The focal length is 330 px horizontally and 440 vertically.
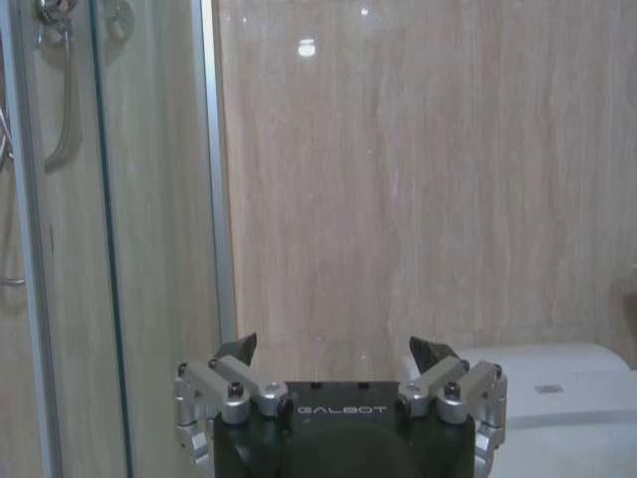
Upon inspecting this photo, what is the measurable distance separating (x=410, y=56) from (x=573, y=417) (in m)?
0.611

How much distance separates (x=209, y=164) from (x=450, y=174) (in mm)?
552

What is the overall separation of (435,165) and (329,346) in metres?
0.406

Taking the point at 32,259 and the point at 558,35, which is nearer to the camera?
the point at 32,259

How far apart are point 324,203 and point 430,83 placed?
32.0 cm

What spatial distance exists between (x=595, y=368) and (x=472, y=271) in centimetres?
26.2

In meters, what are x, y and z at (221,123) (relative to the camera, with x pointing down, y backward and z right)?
(-0.204, -0.731, -0.229)

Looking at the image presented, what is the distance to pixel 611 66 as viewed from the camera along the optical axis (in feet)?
2.408

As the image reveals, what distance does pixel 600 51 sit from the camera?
734 millimetres

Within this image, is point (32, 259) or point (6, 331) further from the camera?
point (6, 331)

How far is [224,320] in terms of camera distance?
29.06 inches

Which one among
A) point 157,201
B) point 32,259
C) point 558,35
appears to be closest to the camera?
point 32,259

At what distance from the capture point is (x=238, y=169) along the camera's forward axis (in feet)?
2.497

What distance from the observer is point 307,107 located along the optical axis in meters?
0.750

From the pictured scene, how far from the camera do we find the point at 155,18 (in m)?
0.666

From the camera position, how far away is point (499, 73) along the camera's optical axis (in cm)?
73.4

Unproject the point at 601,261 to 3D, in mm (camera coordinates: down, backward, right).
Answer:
(32, -761, 671)

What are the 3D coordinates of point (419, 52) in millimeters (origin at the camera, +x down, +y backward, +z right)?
(-331, -738, 225)

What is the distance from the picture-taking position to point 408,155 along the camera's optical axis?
2.444 ft

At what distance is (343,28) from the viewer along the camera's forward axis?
0.744m

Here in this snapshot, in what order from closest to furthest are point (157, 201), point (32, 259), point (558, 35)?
point (32, 259), point (157, 201), point (558, 35)

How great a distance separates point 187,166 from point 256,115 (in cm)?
18.3

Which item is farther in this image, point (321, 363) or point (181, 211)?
point (321, 363)
